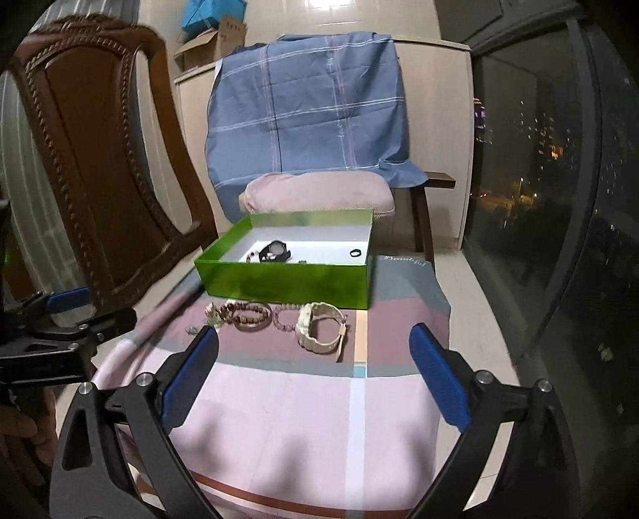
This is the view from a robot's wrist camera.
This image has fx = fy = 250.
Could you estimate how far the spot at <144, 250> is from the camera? That's 32.3 cm.
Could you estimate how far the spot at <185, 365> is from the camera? That's 7.7 cm.
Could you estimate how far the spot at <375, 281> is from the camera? That's 37.7 cm.
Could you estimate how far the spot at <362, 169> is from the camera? That's 101.9 cm.
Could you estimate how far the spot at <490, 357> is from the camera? That's 63.4 cm.
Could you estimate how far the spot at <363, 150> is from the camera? That's 100.7 cm.
